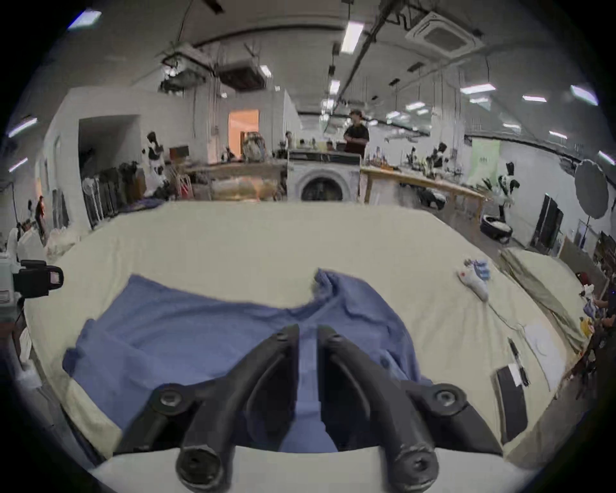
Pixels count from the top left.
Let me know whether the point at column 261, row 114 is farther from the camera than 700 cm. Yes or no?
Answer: No
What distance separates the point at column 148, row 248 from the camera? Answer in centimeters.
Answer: 47.9 cm
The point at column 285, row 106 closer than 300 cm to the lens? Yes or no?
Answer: No
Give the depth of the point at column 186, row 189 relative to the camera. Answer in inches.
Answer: 147.6 in
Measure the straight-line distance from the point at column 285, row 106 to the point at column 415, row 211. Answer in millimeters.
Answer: 6473 mm
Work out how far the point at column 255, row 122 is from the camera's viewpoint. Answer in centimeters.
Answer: 521.5 cm
